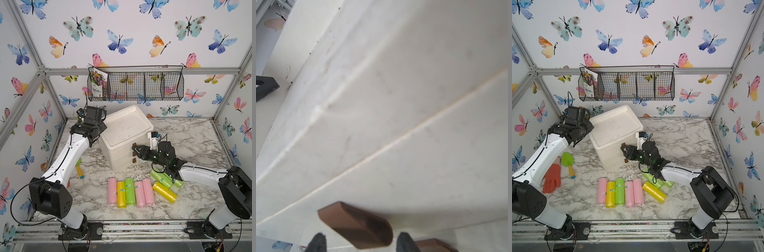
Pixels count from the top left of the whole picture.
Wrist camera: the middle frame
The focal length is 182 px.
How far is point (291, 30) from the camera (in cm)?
20.4
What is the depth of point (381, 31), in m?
0.036
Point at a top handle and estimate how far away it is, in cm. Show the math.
Location: (356, 223)
Opposite edges: (319, 209), (391, 243)
Span in the image = sqrt((391 - 319)**2 + (243 - 209)**2) = 80 px
True span ~ 4.0 cm
Distance from the camera = focal length * true span / span in the image = 182 * 4.0 / 80 = 9.1 cm
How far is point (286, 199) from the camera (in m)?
0.091
